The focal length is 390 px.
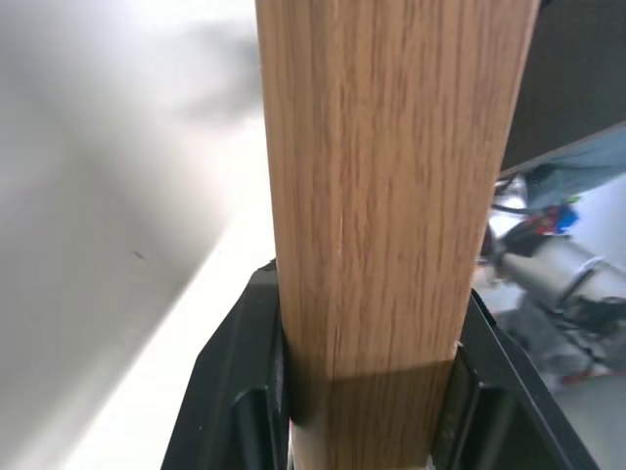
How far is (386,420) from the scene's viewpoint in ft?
0.215

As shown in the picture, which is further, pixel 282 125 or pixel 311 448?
pixel 311 448

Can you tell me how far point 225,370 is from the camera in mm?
60

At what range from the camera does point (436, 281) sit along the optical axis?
5.6cm

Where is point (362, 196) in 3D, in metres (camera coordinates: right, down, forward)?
(0.007, -0.005, 0.051)

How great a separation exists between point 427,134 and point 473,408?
0.043 meters

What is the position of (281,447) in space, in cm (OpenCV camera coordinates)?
(-0.5, 3.7, 6.7)

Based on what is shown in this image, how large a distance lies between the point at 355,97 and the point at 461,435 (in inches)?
2.20

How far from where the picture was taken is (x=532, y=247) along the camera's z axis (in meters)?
0.421

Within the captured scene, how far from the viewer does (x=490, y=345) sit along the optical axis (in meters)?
0.064

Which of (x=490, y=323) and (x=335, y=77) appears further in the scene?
(x=490, y=323)

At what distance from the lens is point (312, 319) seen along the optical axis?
0.190ft

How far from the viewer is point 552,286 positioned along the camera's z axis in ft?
1.248

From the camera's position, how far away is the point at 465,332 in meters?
0.065

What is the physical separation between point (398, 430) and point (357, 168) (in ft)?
0.154

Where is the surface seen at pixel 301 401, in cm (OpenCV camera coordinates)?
(-0.2, 3.0, 6.9)

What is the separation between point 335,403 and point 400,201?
0.036m

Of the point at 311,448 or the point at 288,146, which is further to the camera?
the point at 311,448

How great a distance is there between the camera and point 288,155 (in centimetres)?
5.3
